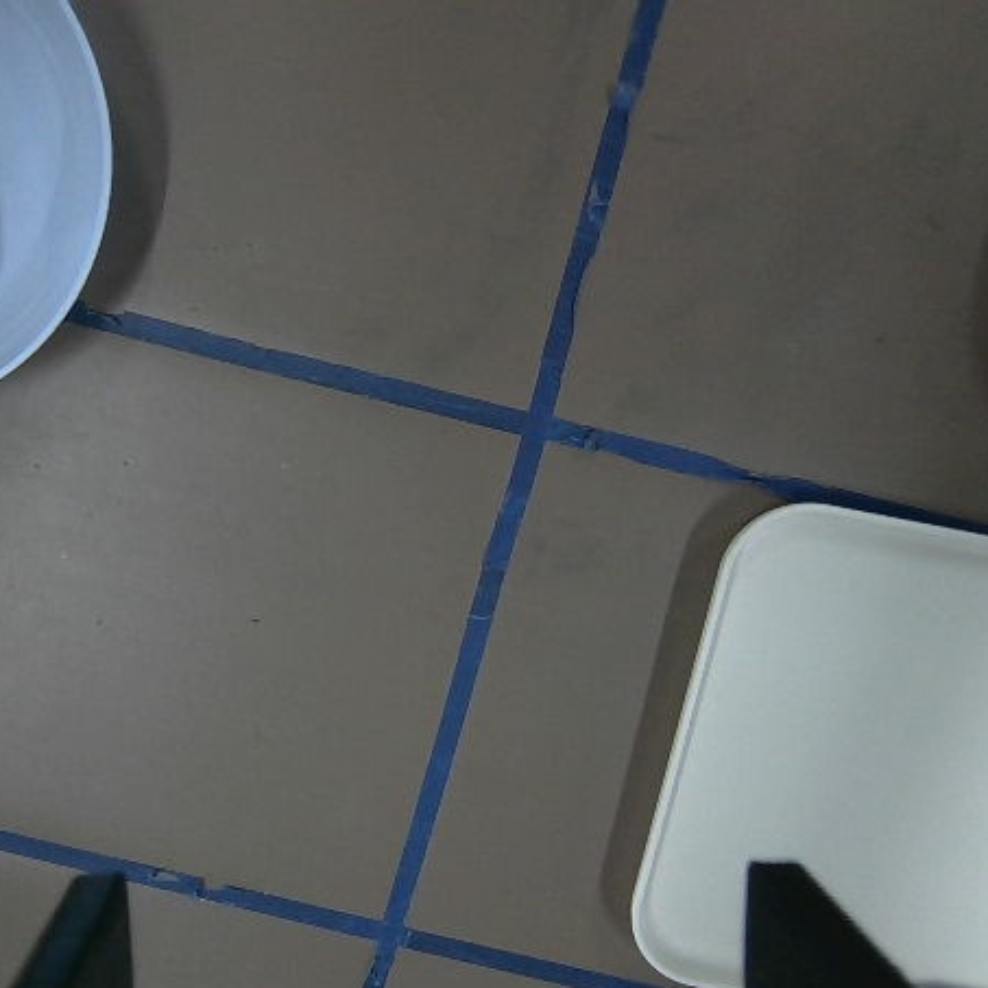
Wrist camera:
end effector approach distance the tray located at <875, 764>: 0.271 m
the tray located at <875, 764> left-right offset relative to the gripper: right: 0.212 m
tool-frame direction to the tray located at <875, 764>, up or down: down
